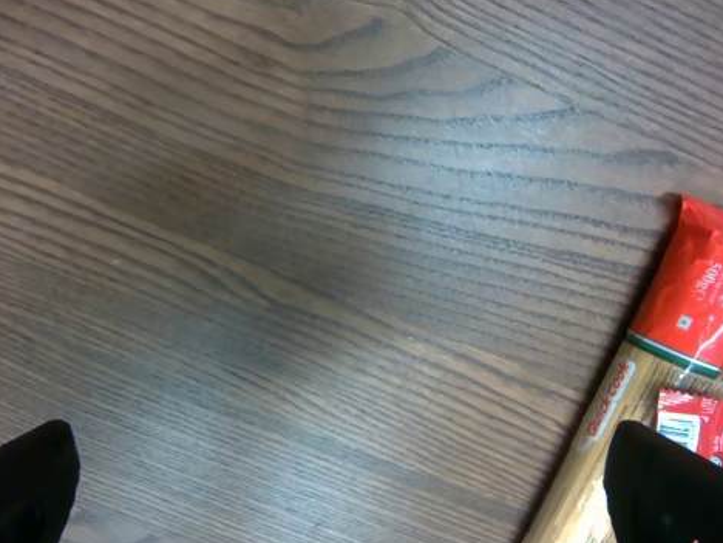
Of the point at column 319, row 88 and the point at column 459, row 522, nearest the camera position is the point at column 319, row 88.
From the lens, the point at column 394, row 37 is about 8.6 in away.
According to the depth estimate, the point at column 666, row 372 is 8.9 in from the camera.
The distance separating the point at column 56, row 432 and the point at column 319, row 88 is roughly 7.0 in.
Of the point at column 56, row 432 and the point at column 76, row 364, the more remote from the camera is the point at column 76, row 364.
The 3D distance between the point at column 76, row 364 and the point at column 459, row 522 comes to 8.5 in.
